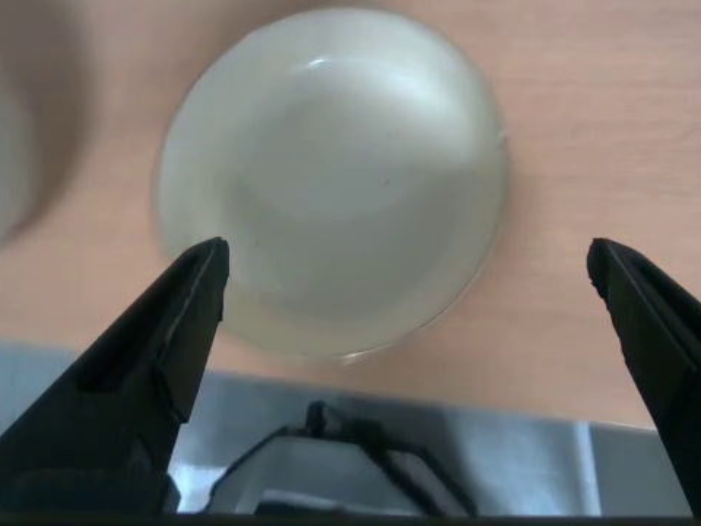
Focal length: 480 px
**Question:** In this picture, how far from the camera is point 124,200?
**Answer:** 243 mm.

**Question:** From the camera, how far is point 495,241?
**Answer:** 203 mm.

**Question:** Depth comparison between point 291,103 and point 517,339: which is farther?
**Answer:** Point 291,103.

**Question:** For this image, determine the depth of point 542,79.
**Answer:** 216 mm.

**Question:** Checking: how far is point 532,37 from my camera right now?
**Answer:** 222 mm.

**Question:** Point 532,37 to point 542,79, how far?
**Answer:** 23 mm.

**Question:** How far do you reckon point 124,200 is from point 517,339?
**Answer:** 197 mm.

